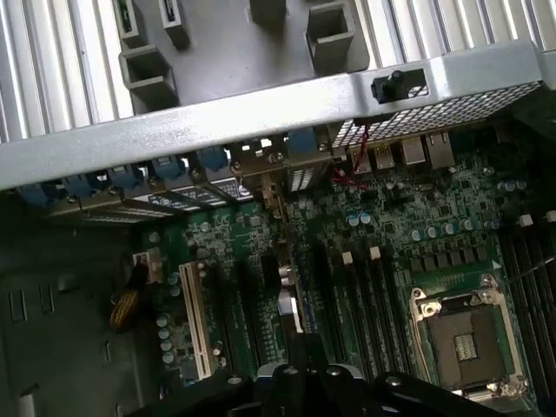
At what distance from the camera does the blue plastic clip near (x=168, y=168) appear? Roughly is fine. ~15 cm
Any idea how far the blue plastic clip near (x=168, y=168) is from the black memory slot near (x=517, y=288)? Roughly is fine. ~27 cm
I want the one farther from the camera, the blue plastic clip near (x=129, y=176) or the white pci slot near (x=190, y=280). The white pci slot
